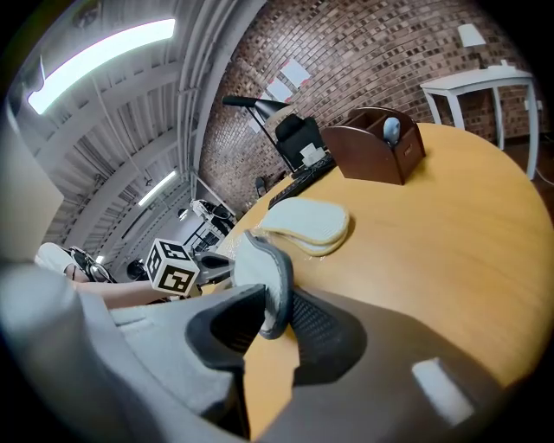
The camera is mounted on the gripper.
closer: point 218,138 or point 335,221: Point 335,221
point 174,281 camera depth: 6.7 inches
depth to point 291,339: 4.4 inches
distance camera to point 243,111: 62.5 inches
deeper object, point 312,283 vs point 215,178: Point 215,178
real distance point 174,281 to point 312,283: 8.6 inches
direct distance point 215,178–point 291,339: 167.0 inches
